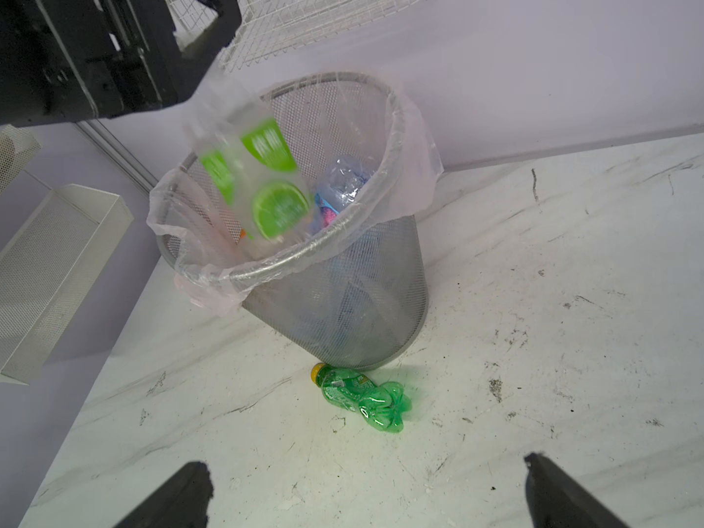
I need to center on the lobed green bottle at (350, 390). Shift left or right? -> left
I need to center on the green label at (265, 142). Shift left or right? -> left
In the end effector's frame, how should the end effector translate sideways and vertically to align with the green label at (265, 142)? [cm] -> 7.9 cm left, 6.2 cm up
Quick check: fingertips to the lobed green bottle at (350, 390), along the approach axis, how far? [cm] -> 25.8 cm
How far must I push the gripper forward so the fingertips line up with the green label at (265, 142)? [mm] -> 241 mm
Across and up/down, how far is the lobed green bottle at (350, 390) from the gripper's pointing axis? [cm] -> 1.2 cm left, 21.3 cm down
